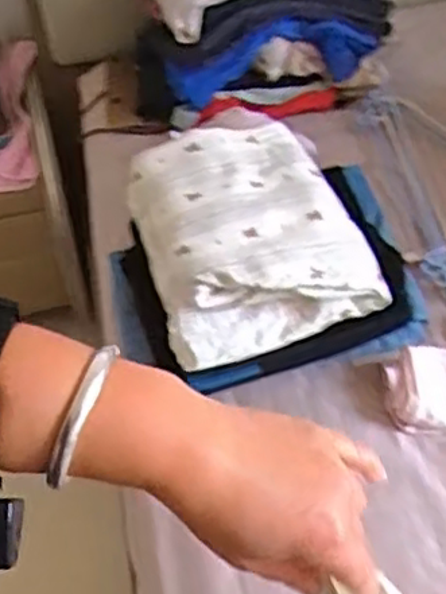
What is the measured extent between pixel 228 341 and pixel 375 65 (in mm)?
554

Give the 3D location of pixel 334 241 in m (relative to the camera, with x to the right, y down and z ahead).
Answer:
(0.114, -0.056, 0.849)

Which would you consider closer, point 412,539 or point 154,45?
point 412,539

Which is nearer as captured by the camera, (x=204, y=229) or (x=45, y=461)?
(x=45, y=461)

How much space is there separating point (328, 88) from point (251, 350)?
20.53 inches

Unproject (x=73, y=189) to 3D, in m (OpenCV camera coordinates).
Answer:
(-0.265, -0.191, 1.468)

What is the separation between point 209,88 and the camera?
1195 mm

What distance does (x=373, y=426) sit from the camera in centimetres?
87.4

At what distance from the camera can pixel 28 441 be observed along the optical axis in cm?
34.4

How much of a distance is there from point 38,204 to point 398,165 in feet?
2.12

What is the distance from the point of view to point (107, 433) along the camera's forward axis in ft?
1.13

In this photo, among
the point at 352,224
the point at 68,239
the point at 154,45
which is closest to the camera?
the point at 352,224

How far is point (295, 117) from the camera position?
1227 mm

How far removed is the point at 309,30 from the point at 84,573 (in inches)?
32.61

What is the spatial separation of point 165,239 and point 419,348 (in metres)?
0.30

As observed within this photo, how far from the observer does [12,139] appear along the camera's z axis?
149.3 cm

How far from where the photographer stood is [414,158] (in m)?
1.13

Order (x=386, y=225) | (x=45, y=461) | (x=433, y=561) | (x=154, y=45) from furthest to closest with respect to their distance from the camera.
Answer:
(x=154, y=45) > (x=386, y=225) > (x=433, y=561) > (x=45, y=461)

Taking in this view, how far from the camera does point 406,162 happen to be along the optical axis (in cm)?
113.0

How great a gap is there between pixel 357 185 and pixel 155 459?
0.76 m

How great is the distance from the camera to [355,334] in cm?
93.6

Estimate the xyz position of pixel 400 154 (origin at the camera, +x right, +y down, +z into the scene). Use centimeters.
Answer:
(24.4, -19.6, 114.5)

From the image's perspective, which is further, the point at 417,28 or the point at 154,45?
the point at 417,28
